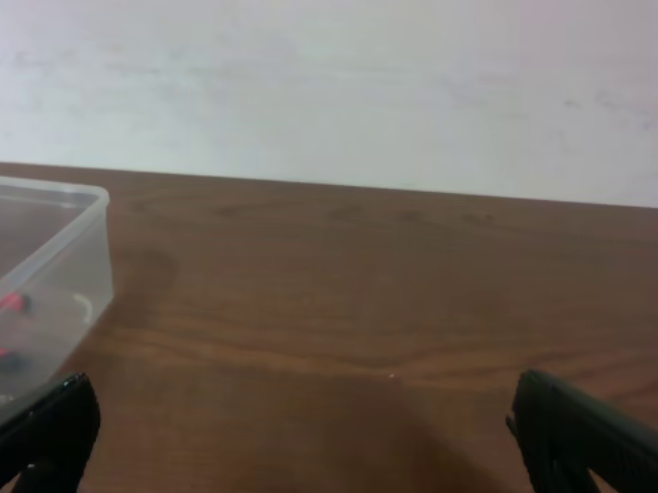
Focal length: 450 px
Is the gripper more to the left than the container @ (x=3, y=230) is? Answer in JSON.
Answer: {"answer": false}
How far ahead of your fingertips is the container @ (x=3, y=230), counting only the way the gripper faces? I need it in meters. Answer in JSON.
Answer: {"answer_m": 0.27}
